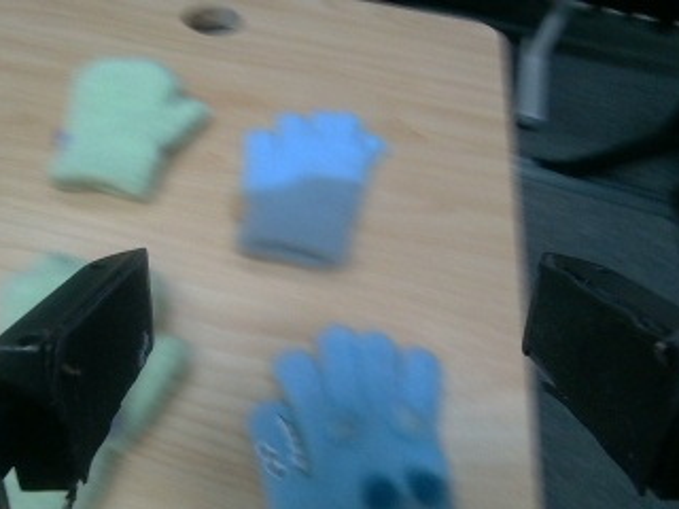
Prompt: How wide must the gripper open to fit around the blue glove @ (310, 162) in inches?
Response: 2.7

